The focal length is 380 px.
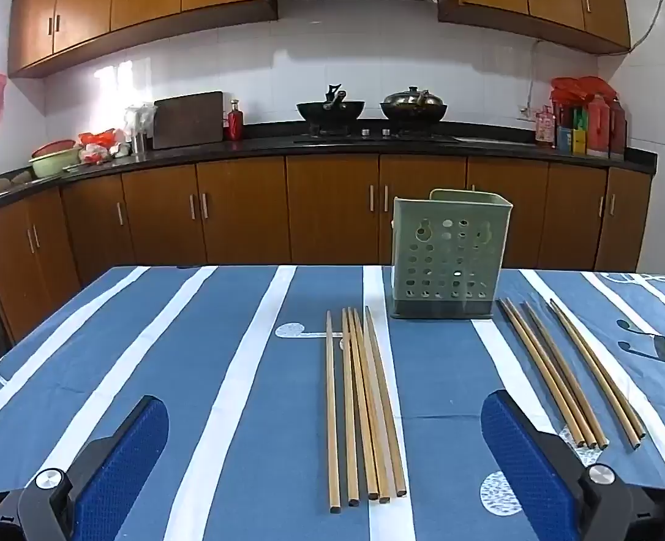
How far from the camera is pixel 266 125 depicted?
1.94 m

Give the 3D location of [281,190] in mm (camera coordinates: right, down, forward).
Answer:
(-209, -331, 1526)

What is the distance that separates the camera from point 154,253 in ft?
5.30

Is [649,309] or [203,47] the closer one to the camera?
[649,309]

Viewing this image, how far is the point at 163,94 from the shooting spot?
1.86 meters

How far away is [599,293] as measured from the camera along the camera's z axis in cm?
49.8

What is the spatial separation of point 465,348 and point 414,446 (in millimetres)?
153

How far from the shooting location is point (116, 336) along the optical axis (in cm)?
40.2

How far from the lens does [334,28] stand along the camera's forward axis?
1.76 m

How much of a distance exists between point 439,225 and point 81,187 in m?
1.74

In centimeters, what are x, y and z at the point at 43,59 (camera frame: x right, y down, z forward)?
(-159.8, -121.1, 139.9)

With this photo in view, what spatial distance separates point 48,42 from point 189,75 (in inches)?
35.87

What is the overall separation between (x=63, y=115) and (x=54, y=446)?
2.52m

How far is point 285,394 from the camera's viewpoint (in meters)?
0.32

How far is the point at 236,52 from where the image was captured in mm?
1798

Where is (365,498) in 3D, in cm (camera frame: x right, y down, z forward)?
(2.3, 15.0, 21.6)

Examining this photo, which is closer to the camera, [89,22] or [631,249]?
[89,22]

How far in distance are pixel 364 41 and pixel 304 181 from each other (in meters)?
0.97

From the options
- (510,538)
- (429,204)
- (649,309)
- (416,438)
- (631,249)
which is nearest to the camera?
(510,538)

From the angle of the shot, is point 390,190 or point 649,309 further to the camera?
point 390,190

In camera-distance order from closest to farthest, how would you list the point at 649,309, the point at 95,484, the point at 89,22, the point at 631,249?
the point at 95,484
the point at 649,309
the point at 89,22
the point at 631,249

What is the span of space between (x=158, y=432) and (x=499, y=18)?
2.18 metres

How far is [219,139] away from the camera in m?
1.91
